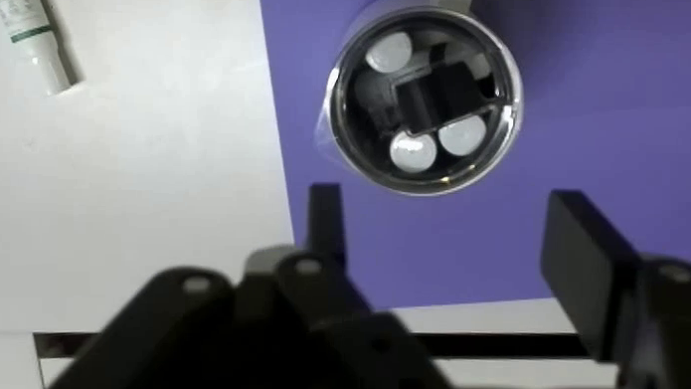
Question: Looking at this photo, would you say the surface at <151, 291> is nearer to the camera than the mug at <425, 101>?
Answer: Yes.

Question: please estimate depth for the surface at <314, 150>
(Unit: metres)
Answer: Approximately 0.430 m.

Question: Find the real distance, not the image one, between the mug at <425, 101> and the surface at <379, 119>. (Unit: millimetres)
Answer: Approximately 22 mm.

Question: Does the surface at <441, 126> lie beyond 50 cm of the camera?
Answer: No.

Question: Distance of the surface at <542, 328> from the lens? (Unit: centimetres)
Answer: Approximately 46.5 cm.

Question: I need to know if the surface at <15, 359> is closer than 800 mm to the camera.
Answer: Yes.

